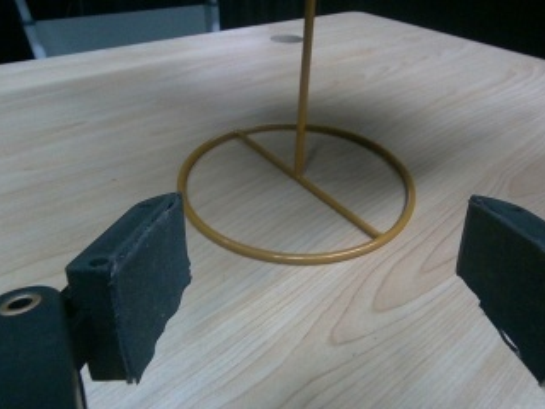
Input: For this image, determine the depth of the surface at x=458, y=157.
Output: 0.288 m
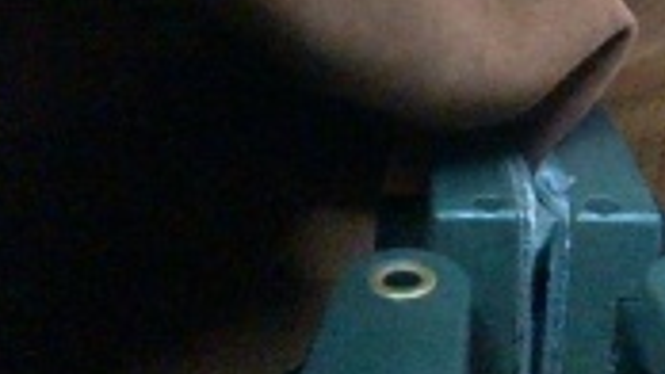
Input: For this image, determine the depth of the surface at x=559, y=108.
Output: 0.097 m
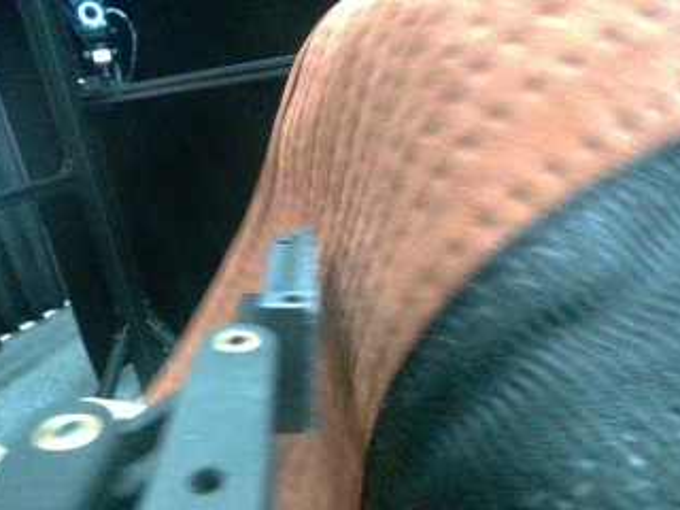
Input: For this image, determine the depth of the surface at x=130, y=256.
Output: 1.384 m
